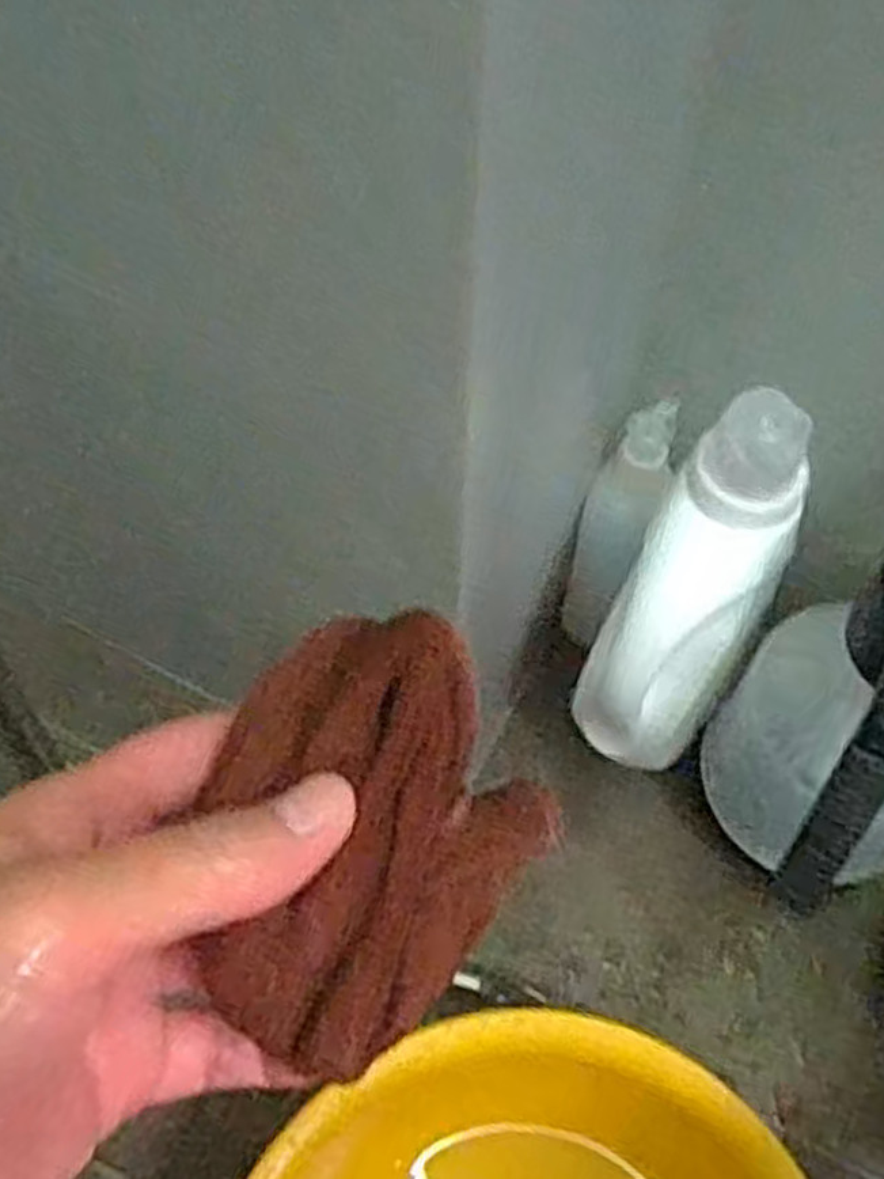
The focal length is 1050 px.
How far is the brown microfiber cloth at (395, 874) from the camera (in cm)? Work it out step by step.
Edges: (470, 662), (213, 1012)
Actual span: about 9.7 cm
Span in pixels = sqrt((470 - 213)^2 + (1012 - 662)^2) = 434 px
Depth = focal length * actual span / span in pixels = 1050 * 9.7 / 434 = 23.5 cm
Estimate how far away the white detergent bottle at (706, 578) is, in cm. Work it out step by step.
Edges: (790, 397), (617, 764)
Actual span: about 23.0 cm
Span in pixels = sqrt((790 - 617)^2 + (764 - 397)^2) = 406 px
Depth = focal length * actual span / span in pixels = 1050 * 23.0 / 406 = 59.5 cm
